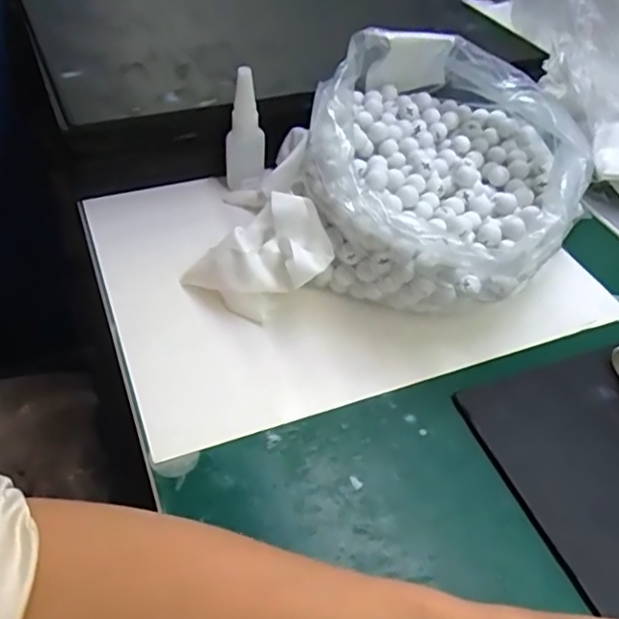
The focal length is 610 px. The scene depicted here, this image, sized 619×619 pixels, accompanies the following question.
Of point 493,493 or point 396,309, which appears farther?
point 396,309

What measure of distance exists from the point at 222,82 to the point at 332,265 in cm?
20.4

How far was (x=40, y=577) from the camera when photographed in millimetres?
281

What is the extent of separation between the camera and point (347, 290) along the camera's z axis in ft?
1.50

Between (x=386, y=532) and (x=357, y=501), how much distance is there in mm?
24

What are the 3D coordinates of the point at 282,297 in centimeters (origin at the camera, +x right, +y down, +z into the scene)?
(-2.0, -0.9, 45.1)

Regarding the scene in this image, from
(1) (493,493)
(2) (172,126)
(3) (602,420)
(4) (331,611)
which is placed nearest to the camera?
(4) (331,611)

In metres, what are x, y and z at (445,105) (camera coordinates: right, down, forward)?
(0.121, -0.180, 0.543)

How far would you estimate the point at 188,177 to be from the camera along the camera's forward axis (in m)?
0.55

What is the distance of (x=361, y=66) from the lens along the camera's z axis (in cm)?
52.2

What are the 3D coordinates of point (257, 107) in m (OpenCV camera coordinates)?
(-0.043, -0.167, 0.506)

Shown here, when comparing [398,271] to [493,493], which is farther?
[398,271]

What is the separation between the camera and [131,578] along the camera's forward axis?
27.9cm

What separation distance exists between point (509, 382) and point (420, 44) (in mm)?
287

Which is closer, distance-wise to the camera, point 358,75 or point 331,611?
point 331,611

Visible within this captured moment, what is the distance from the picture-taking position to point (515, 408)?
1.334 feet

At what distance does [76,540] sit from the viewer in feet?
0.95

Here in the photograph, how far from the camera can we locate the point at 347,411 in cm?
40.3

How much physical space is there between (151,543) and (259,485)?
8.2cm

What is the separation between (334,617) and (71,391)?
0.82 meters

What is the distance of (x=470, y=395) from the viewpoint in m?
0.41

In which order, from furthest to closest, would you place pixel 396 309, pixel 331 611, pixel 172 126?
pixel 172 126
pixel 396 309
pixel 331 611

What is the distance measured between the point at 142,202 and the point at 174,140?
0.200ft
